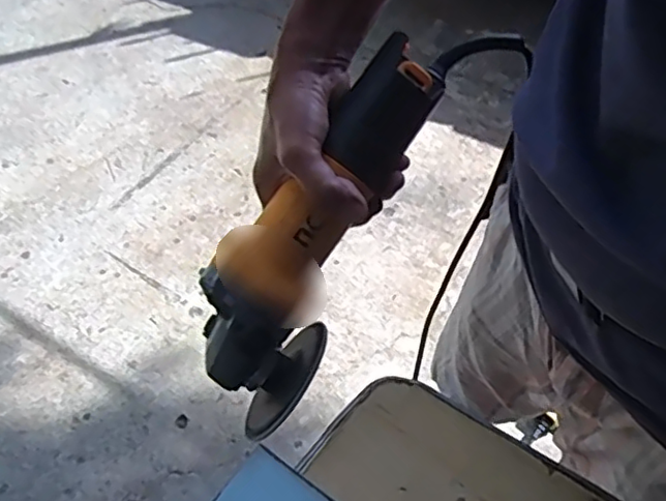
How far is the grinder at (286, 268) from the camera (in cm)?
45.0
